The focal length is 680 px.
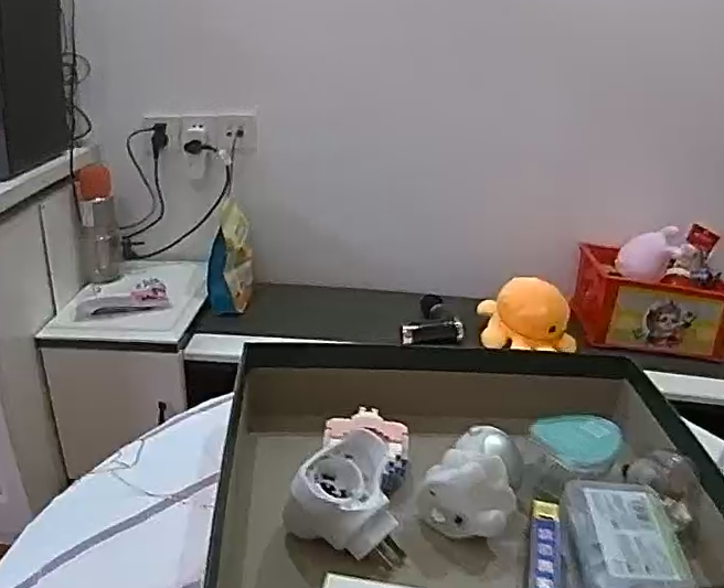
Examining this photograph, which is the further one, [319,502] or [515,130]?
[515,130]

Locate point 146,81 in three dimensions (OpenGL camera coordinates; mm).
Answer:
(-460, 488, -1405)

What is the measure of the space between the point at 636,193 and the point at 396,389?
1198 millimetres

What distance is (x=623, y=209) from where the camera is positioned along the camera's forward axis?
1.471 m

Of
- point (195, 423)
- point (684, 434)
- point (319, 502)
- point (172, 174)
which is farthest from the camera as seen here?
point (172, 174)

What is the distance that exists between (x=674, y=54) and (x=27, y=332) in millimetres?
1459

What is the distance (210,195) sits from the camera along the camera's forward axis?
1.482m

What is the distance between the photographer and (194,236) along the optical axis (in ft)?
4.976

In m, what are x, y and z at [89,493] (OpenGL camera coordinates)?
(-0.165, -0.116, -0.375)

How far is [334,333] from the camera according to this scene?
1.320m

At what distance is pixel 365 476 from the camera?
35.2 cm

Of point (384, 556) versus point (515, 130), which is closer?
point (384, 556)

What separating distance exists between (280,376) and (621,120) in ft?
4.011

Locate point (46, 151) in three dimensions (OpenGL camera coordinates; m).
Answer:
(-0.638, 0.322, -1.290)

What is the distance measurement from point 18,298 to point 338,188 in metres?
0.705

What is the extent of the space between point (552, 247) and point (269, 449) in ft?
3.956

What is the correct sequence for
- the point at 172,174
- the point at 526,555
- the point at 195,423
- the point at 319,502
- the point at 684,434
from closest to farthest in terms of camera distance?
the point at 319,502
the point at 526,555
the point at 684,434
the point at 195,423
the point at 172,174

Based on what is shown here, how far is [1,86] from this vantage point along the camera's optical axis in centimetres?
109.2

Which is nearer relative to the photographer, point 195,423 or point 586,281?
point 195,423

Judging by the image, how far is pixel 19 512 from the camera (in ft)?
3.914

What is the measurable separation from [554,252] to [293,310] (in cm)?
60.3

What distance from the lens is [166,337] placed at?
1.211 m

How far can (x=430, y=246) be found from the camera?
152.0cm
